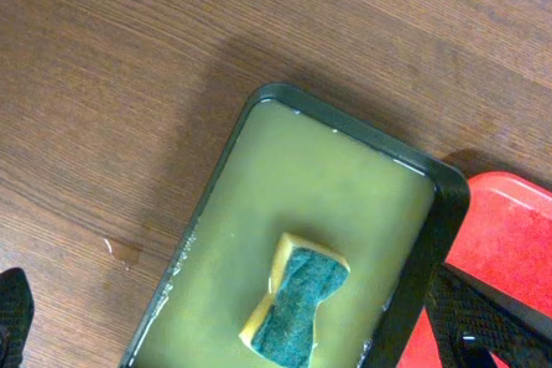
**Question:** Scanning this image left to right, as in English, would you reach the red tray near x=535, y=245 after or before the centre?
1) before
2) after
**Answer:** 2)

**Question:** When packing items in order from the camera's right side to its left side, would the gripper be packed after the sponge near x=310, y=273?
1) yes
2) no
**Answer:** 1)

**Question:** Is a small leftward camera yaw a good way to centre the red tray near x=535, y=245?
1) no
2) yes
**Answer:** 1)

